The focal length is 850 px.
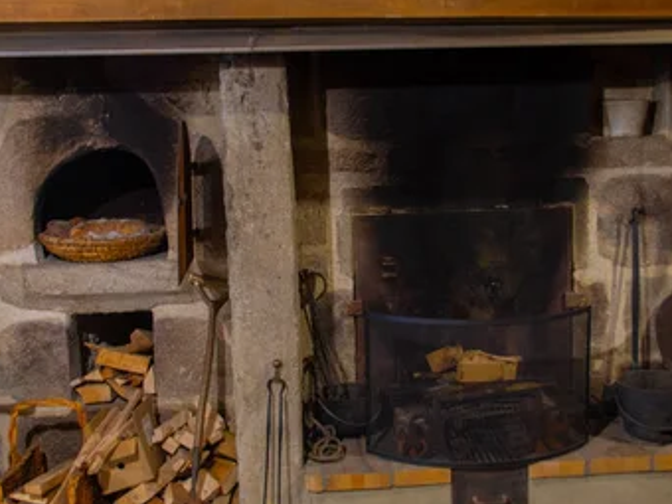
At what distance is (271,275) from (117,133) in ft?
2.54

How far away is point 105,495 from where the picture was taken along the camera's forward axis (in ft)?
9.18

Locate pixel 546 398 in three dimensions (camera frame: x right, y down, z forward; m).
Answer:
(0.68, 0.47, 2.75)

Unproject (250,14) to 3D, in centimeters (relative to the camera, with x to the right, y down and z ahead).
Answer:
(-21, -58, 208)

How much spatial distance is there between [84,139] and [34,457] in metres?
1.03

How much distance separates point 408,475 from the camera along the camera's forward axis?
2536mm

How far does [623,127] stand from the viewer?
2.83 m

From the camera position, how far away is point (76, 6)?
206 cm

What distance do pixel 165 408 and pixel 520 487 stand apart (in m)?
1.21

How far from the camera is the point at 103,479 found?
2765 millimetres

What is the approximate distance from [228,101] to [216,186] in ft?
1.68

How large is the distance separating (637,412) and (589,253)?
0.58 meters

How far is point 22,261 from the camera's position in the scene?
2886mm

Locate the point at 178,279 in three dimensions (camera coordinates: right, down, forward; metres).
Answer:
(-0.50, 0.09, 2.80)

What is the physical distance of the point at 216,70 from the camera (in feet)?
9.23

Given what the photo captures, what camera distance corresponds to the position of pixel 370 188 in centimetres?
284

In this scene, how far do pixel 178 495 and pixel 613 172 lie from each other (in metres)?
1.76

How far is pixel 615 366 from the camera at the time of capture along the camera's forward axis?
9.82ft
